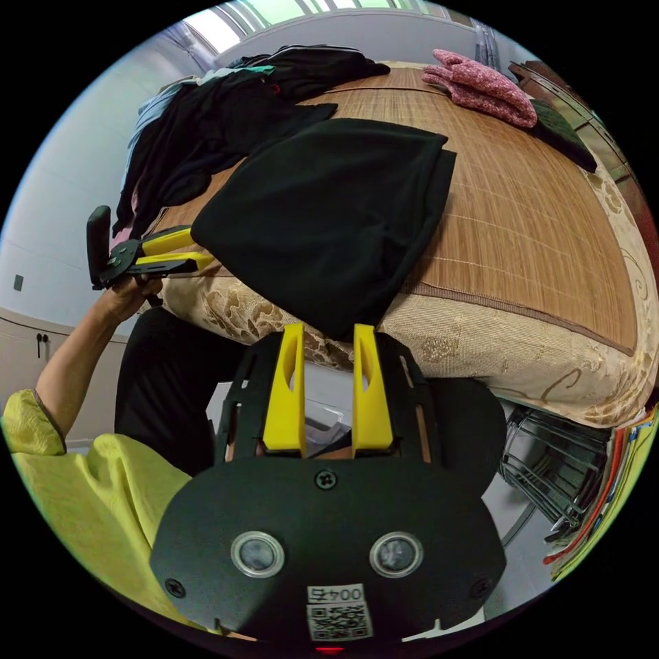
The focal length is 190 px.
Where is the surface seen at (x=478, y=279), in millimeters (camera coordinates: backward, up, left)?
(-157, 57, -153)

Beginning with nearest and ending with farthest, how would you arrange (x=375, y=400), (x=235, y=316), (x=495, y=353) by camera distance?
(x=375, y=400) < (x=495, y=353) < (x=235, y=316)

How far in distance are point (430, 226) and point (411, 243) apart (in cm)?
2.4

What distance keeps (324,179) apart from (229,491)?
24.5cm

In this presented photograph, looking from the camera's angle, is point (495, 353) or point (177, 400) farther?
point (177, 400)

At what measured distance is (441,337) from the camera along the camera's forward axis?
0.560ft

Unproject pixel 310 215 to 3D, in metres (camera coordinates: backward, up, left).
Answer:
(-0.178, 0.125, 0.020)

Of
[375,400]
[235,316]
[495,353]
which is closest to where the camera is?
[375,400]

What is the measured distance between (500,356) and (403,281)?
0.131 meters

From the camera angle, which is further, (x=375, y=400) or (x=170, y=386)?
(x=170, y=386)

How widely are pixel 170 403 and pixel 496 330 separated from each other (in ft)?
1.647

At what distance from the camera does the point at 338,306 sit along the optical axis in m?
0.178

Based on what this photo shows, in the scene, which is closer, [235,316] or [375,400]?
[375,400]

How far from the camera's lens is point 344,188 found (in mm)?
166

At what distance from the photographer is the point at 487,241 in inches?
6.22

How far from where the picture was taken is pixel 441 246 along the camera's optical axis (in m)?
0.173

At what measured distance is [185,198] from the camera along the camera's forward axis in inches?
13.26

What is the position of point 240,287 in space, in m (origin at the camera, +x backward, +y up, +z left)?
(-0.237, 0.063, 0.121)

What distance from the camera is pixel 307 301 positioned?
0.183 metres

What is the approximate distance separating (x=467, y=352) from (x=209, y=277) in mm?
357

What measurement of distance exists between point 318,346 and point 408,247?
149 millimetres

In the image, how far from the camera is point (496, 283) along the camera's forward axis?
151 millimetres

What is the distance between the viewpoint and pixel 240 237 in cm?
18.8
